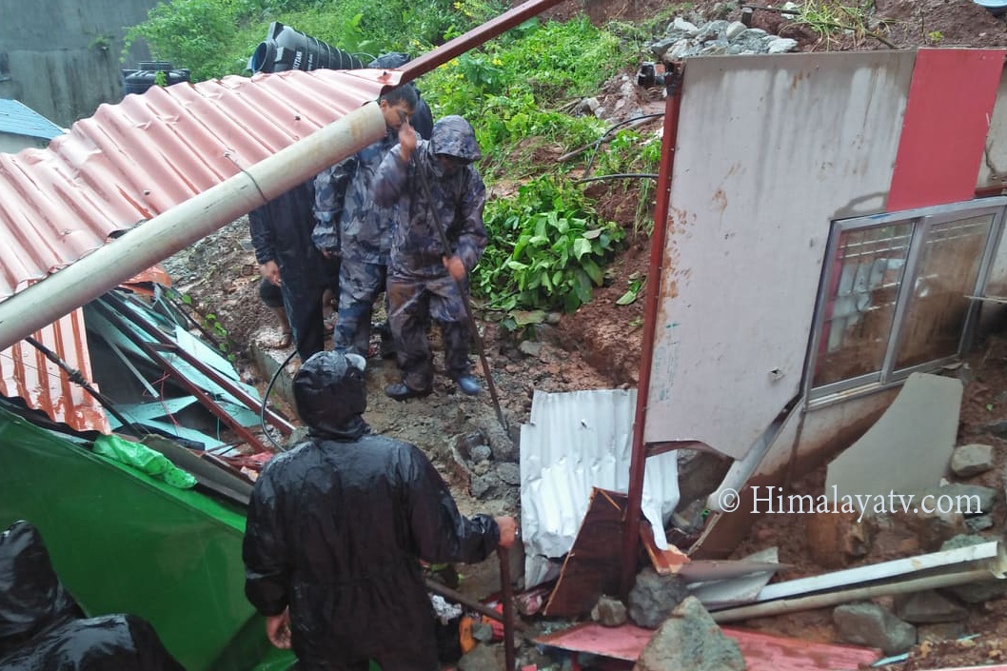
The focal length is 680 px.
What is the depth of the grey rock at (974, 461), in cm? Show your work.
Endpoints: (949, 461), (994, 461)
True size ≈ 24.0 cm
Size in pixels = 994 - 949 = 45 px
Distance from the camera = focal length * true size / size in pixels = 680 * 24.0 / 45 = 362.7 cm
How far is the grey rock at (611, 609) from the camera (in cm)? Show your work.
Endpoints: (590, 612), (627, 612)
True size ≈ 18.8 cm
Size in pixels = 627 - 590 = 37 px
Distance from the camera = focal length * true size / size in pixels = 680 * 18.8 / 37 = 345.5 cm
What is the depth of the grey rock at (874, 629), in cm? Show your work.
Endpoints: (831, 614), (916, 641)
True size ≈ 40.9 cm
Size in pixels = sqrt((916 - 831)^2 + (641 - 614)^2) = 89 px
Distance from the camera = focal length * true size / size in pixels = 680 * 40.9 / 89 = 312.5 cm
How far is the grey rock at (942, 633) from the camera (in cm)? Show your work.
Endpoints: (918, 635), (966, 630)
True size ≈ 22.1 cm
Size in pixels = sqrt((966 - 918)^2 + (635 - 630)^2) = 48 px
Distance from the camera = focal length * true size / size in pixels = 680 * 22.1 / 48 = 313.1 cm
